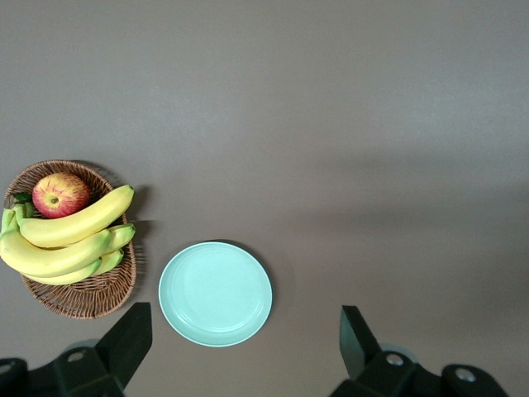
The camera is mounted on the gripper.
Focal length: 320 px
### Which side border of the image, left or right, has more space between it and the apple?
right

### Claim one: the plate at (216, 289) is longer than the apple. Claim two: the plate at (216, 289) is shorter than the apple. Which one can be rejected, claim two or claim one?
claim two

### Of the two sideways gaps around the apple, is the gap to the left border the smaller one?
yes

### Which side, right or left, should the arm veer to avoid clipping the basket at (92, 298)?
right

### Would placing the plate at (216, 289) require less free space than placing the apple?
no

